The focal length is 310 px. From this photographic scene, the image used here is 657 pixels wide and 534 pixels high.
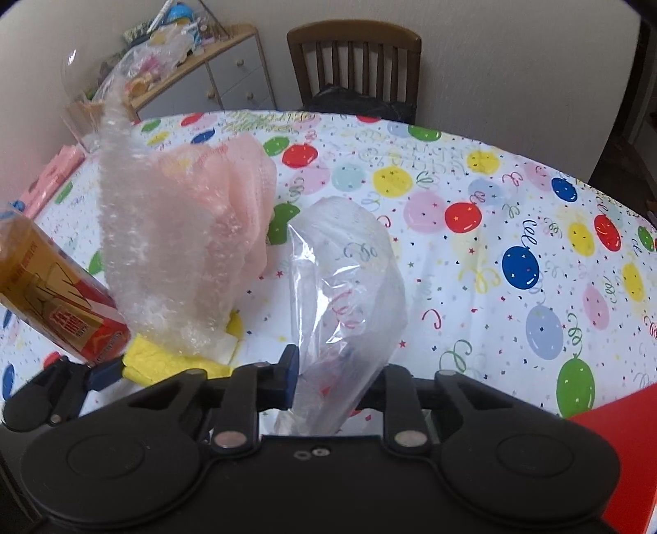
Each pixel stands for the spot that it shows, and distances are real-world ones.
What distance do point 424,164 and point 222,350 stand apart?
10.79 inches

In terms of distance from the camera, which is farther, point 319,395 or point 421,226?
point 421,226

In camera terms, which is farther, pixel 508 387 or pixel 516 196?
pixel 516 196

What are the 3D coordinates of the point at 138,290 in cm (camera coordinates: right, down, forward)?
(-11.2, 0.6, 16.1)

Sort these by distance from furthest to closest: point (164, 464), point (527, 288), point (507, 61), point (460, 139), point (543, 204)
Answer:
1. point (507, 61)
2. point (460, 139)
3. point (543, 204)
4. point (527, 288)
5. point (164, 464)

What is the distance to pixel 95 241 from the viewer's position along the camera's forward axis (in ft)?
1.069

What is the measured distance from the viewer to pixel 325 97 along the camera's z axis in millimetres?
895

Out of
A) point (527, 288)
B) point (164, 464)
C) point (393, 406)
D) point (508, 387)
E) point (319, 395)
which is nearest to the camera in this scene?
point (164, 464)

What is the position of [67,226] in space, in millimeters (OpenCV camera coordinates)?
(-418, -87, 363)

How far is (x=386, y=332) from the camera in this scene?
126 millimetres

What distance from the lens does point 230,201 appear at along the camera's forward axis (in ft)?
0.677

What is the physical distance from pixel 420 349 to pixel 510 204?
18.6cm

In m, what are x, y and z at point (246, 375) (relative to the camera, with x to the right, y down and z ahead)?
(-0.023, 0.029, 0.088)

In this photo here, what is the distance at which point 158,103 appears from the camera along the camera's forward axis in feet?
1.898

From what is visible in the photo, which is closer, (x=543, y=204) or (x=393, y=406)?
(x=393, y=406)

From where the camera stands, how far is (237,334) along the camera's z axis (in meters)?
0.230

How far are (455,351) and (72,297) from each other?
291mm

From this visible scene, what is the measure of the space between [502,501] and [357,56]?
1100 millimetres

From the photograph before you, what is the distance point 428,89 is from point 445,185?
799 millimetres

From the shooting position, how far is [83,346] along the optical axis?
7.80 inches

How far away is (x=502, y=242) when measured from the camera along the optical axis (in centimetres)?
24.4

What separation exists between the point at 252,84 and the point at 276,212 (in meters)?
0.898

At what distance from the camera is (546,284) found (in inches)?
8.50
